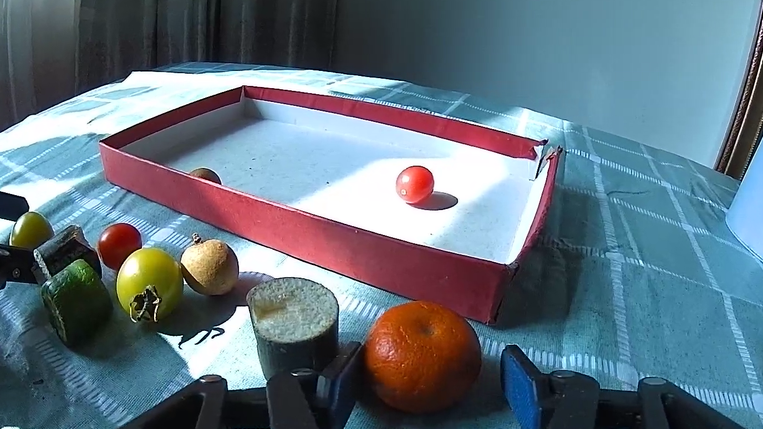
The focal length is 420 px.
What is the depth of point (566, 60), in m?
0.937
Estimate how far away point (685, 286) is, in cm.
24.5
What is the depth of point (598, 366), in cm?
17.6
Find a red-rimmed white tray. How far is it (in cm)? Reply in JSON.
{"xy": [306, 167], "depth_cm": 30.6}
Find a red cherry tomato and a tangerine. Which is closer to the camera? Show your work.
Red cherry tomato: pixel (414, 184), depth ~ 26.9 cm
Tangerine: pixel (420, 350), depth ~ 14.0 cm
Compare the depths: 14.0 < 26.9
Closer: tangerine
